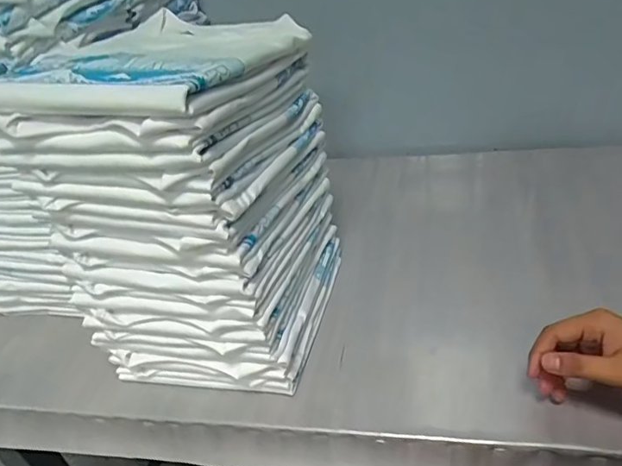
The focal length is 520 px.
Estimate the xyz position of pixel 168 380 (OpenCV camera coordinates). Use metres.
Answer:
(-0.167, 0.173, 0.607)

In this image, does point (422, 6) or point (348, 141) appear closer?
point (422, 6)

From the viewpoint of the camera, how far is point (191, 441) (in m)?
0.584

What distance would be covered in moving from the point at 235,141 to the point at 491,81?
1.770 ft

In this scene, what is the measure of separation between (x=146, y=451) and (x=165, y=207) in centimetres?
32.2

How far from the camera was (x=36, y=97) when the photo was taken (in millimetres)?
445

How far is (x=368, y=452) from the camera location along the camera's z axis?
0.532m

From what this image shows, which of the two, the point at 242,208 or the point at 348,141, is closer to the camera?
the point at 242,208

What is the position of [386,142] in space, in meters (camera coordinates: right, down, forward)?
(0.169, -0.200, 1.159)

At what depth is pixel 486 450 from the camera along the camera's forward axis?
0.510m

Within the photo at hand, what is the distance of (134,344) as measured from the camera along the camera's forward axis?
0.585m

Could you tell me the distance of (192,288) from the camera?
0.509 metres

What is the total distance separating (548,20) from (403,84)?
320mm

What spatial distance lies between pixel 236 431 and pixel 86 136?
0.348 m

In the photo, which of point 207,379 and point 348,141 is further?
point 348,141

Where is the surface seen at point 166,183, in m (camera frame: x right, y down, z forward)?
(-0.120, -0.041, 0.433)

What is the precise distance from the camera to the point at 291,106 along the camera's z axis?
1.859ft

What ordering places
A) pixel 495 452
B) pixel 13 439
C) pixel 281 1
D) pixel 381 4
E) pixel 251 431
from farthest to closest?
pixel 281 1, pixel 381 4, pixel 13 439, pixel 251 431, pixel 495 452

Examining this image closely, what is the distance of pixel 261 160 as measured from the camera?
512 millimetres

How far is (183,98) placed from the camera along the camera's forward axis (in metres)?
0.383

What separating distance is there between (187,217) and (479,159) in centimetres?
66.5

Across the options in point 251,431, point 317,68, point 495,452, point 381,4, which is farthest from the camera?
point 317,68

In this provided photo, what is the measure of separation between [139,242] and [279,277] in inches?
5.77
